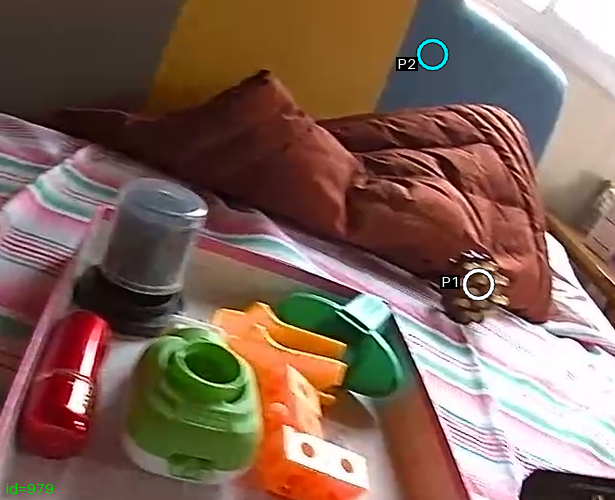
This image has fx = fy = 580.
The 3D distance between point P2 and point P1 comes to 676 millimeters.
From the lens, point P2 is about 1030 millimeters away.
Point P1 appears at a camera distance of 491 millimeters.
